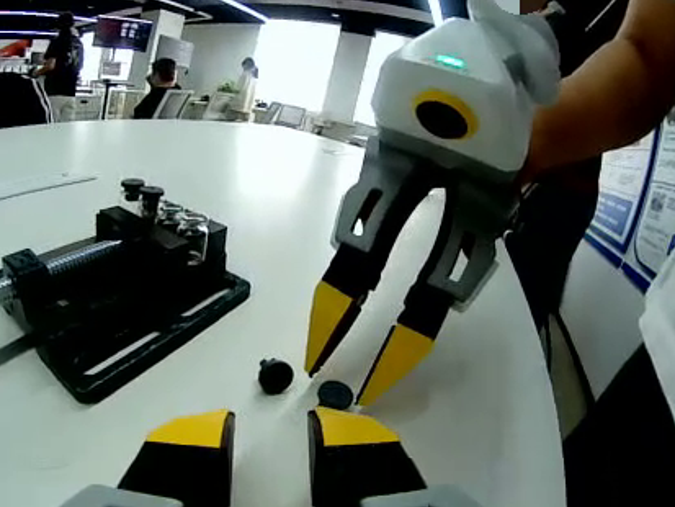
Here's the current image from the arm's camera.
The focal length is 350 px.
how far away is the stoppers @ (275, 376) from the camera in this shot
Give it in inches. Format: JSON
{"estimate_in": 6.6}
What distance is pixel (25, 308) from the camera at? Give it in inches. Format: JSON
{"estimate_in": 4.6}
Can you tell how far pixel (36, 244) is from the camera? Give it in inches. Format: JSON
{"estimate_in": 8.0}
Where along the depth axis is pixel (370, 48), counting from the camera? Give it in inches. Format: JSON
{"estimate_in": 193.9}
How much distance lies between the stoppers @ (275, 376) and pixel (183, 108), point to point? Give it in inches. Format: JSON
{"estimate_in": 119.8}
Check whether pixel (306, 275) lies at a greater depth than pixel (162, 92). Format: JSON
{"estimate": false}
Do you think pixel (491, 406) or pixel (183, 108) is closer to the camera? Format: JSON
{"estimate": "pixel (491, 406)"}
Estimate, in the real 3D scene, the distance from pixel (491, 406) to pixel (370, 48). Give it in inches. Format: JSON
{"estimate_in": 230.9}
